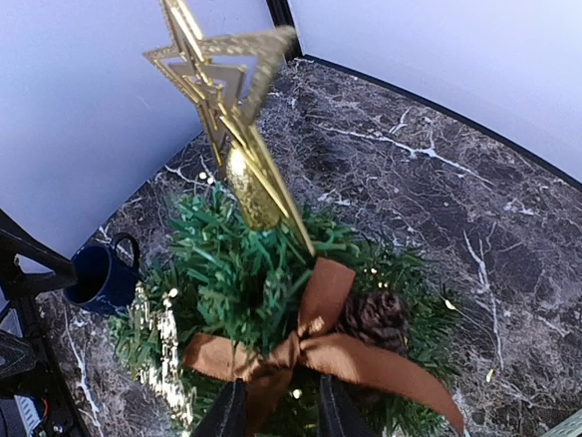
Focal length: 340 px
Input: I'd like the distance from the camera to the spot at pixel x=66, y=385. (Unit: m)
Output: 0.389 metres
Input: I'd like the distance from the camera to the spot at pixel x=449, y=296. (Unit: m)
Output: 0.347 metres
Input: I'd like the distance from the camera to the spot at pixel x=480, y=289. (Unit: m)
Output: 0.341 metres
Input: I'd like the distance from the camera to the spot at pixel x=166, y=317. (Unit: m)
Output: 0.112 metres
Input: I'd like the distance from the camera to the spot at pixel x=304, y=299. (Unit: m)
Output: 0.101 metres
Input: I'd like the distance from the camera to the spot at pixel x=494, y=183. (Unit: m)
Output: 0.404 metres
